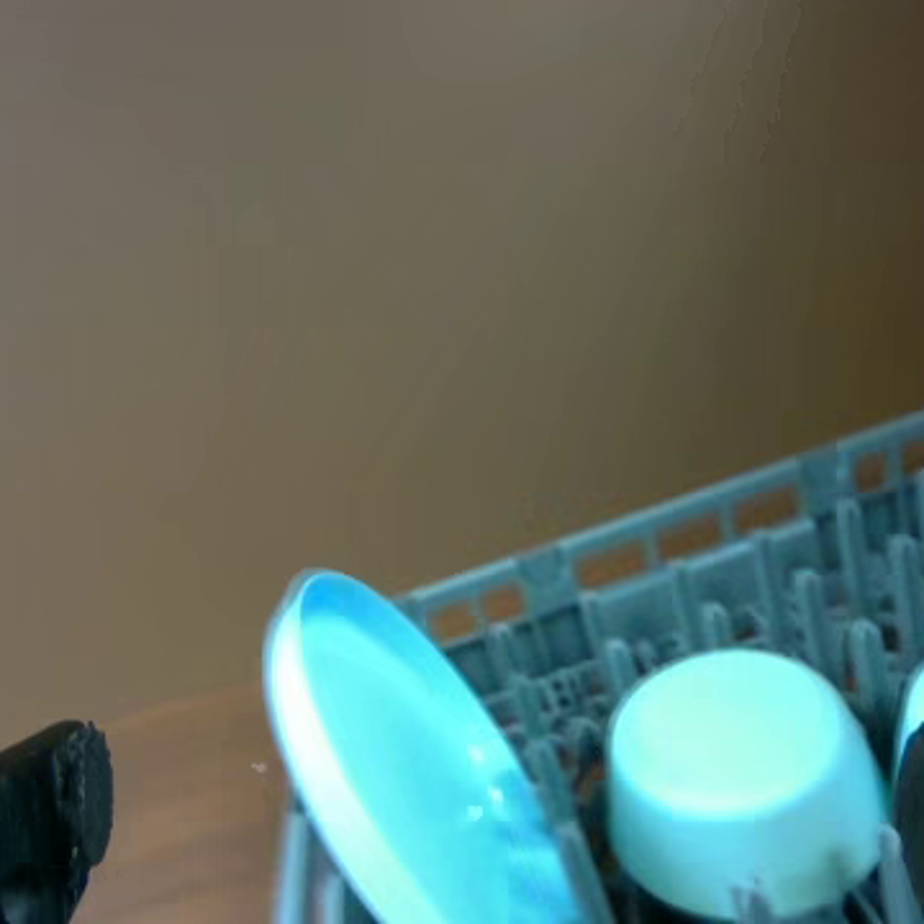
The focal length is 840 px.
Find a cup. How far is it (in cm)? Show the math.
Position in the image: (745, 799)
Edges: (609, 784), (879, 784)
Size in pixels = 879 - 609 = 270 px
True size ≈ 10.5 cm
Depth = focal length · true size / size in pixels = 840 · 10.5 / 270 = 32.7 cm
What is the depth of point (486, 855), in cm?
34.7
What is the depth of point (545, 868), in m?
0.35
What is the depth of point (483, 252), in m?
0.60
